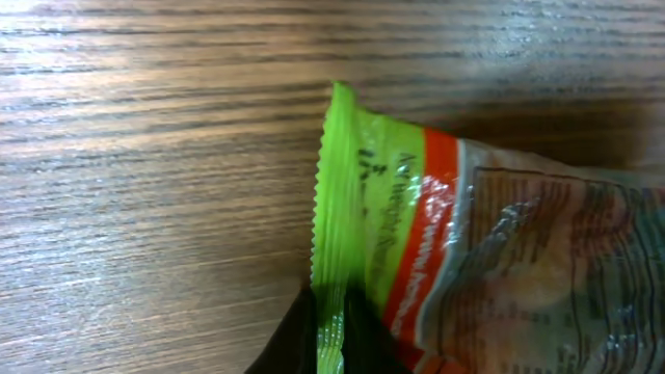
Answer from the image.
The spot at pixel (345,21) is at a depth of 0.067 metres.
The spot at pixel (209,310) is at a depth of 0.090 metres.
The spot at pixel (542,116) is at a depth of 0.088 metres.
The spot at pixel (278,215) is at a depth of 0.082 metres.
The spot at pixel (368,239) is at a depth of 0.085 metres.
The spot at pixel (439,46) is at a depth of 0.073 metres.
